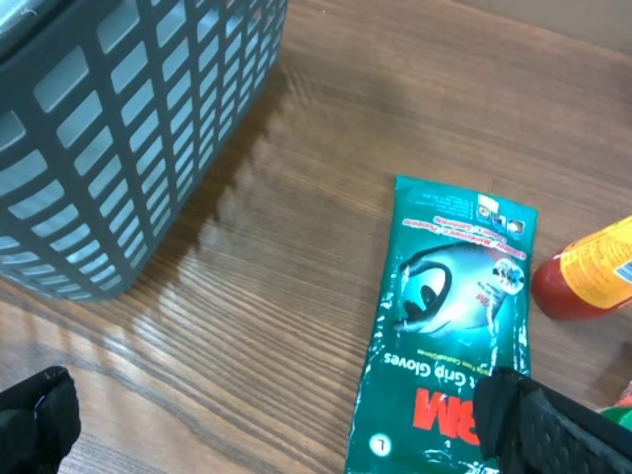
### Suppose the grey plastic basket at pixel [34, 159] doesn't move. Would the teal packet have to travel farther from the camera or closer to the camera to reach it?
closer

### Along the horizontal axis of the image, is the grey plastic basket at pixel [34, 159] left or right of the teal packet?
left

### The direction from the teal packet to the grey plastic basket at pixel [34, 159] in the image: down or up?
up

